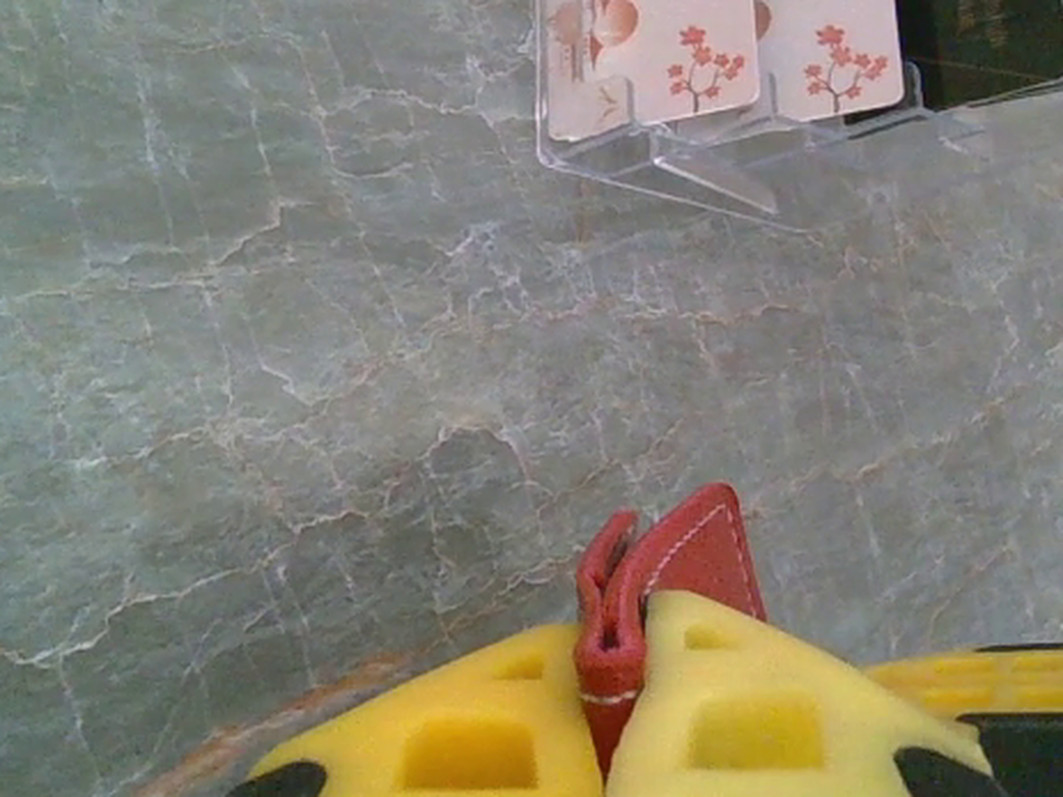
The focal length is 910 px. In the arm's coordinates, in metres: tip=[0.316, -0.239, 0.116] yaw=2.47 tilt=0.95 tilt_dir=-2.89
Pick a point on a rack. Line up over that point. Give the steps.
Rack: pixel (683, 164)
Where the gripper would land: (271, 607)
Offset right in the image ≈ 0.090 m
Offset up in the image ≈ 0.107 m
Image right, in the arm's axes = (cos(yaw), sin(yaw)) = (cos(2.47), sin(2.47)) = (-0.783, 0.622)
Image up, in the arm's axes = (-sin(yaw), cos(yaw)) = (-0.622, -0.783)
Move = offset right × image right + offset up × image up = 0.090 × (-0.783, 0.622) + 0.107 × (-0.622, -0.783) = (-0.137, -0.028) m
Target = tip + move = (0.316, -0.239) + (-0.137, -0.028) = (0.179, -0.267) m
Length of the move = √((-0.137)² + (-0.028)²) = 0.140 m
Lined up before moving (within 0.02 m)? 0.140 ≥ 0.02, so no
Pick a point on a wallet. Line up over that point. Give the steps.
Wallet: pixel (671, 554)
Where the gripper would land: (271, 607)
Offset right in the image ≈ 0.015 m
Offset up in the image ≈ 0.009 m
Image right, in the arm's axes = (cos(yaw), sin(yaw)) = (cos(2.47), sin(2.47)) = (-0.783, 0.622)
Image up, in the arm's axes = (-sin(yaw), cos(yaw)) = (-0.622, -0.783)
Move = offset right × image right + offset up × image up = 0.015 × (-0.783, 0.622) + 0.009 × (-0.622, -0.783) = (-0.017, 0.002) m
Target = tip + move = (0.316, -0.239) + (-0.017, 0.002) = (0.299, -0.237) m
Length of the move = √((-0.017)² + 0.002²) = 0.017 m
Lined up before moving (within 0.02 m)? 0.017 < 0.02, so yes
